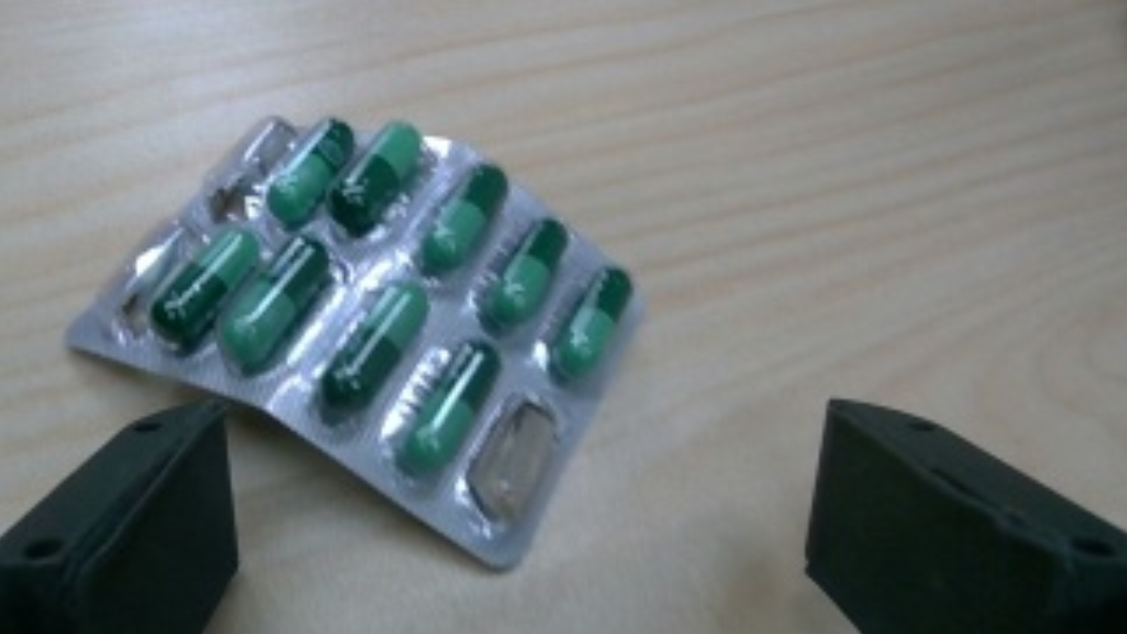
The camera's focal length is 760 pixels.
The physical width of the blister pack comes out to 7.4 cm.
The range from the camera to the blister pack is 10.8 cm.
